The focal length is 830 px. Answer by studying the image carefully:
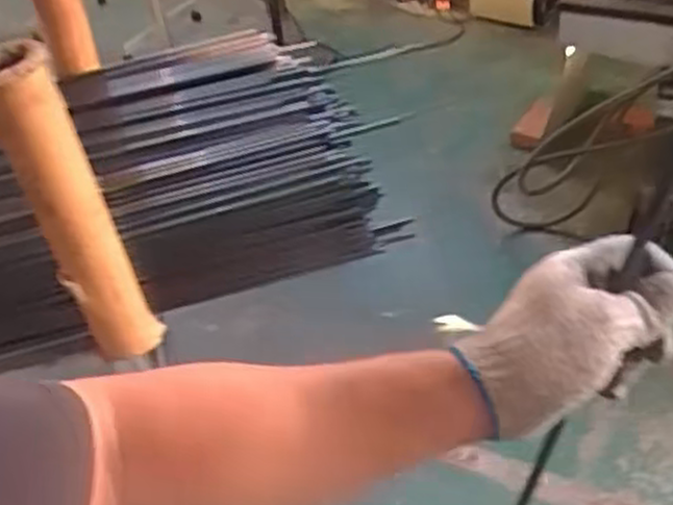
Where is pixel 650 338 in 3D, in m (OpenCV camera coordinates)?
(0.187, 0.052, 0.490)

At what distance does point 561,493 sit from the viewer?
1.695 m

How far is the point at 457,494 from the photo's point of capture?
5.512ft

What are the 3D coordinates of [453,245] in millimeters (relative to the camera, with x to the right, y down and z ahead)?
(329, -20, 2332)

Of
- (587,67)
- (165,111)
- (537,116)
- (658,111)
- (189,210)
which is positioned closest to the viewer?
(189,210)

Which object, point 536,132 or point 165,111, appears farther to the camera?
point 536,132

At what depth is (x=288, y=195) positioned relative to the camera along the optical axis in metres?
1.439

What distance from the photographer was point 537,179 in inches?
86.38

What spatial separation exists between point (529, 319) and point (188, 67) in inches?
52.56

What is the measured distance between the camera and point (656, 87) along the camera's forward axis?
197.9 centimetres

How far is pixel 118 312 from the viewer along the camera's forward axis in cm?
128.7

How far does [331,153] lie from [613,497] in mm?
911

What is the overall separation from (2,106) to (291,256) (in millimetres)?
530

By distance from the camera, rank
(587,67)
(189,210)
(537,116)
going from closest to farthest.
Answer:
(189,210) < (587,67) < (537,116)

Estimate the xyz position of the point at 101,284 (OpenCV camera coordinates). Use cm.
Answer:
(-35.1, 4.9, 126.0)

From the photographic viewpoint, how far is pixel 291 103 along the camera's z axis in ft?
5.217

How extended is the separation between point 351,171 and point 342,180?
0.135 feet

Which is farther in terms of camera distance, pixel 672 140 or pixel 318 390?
pixel 672 140

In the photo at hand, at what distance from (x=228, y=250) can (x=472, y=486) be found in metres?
0.718

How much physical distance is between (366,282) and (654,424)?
0.906 m

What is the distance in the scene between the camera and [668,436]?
69.73 inches

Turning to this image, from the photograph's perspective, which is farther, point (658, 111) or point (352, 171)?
point (658, 111)

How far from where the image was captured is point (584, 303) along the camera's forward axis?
473mm
